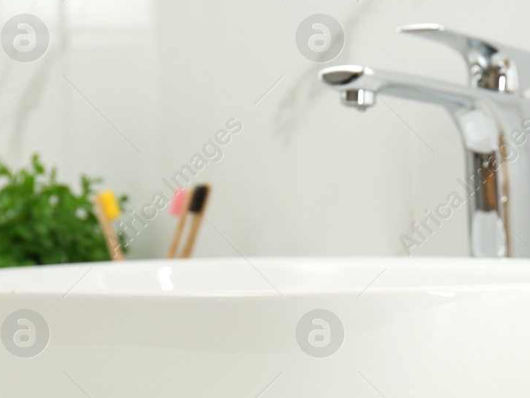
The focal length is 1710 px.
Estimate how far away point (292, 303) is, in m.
0.868
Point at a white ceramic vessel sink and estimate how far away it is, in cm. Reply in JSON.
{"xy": [306, 371], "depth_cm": 87.3}
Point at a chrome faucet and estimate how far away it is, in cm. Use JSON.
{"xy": [480, 133], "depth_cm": 112.7}
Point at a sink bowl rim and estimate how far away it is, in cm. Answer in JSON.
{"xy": [440, 267], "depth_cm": 110.0}
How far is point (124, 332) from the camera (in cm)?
91.1
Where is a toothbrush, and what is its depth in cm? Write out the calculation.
Position in the image: (197, 215)
Opposite edges: (186, 257), (203, 184)
Size in the image = √((203 − 186)² + (257 − 184)²) = 75 px
Real size ≈ 5.5 cm
Distance from the camera = focal length × real size ÷ size in the image = 1710 × 5.5 ÷ 75 = 125.4 cm
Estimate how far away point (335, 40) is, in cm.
125.0
